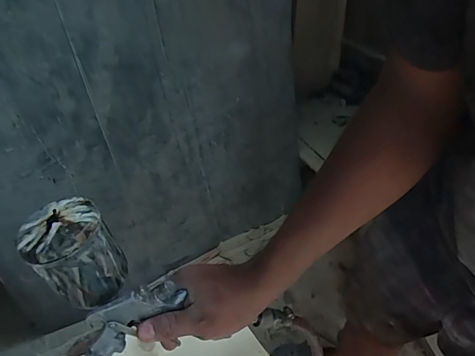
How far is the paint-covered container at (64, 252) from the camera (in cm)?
38.4
